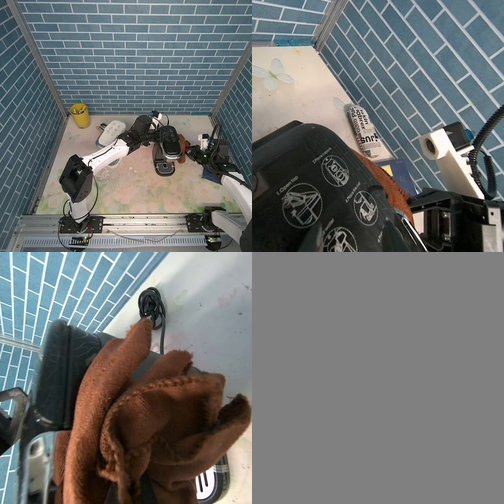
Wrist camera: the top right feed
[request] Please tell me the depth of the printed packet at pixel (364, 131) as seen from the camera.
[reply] about 501 mm
